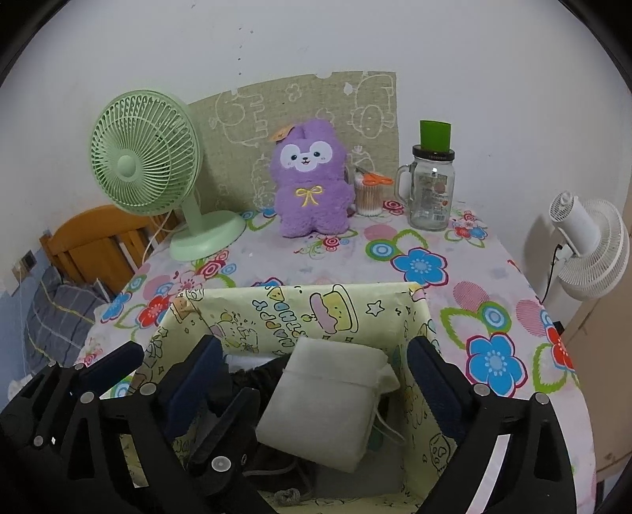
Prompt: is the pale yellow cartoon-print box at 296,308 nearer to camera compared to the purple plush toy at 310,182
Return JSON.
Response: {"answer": true}

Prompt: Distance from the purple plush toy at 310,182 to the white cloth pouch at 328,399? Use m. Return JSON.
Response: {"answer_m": 0.325}

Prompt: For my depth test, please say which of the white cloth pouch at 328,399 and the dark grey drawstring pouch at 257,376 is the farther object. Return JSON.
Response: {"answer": "dark grey drawstring pouch"}

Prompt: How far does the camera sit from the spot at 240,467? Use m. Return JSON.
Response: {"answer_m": 0.064}

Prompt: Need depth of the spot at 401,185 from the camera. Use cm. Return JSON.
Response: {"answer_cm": 41.2}

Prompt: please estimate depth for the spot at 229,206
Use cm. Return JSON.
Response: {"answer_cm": 53.9}

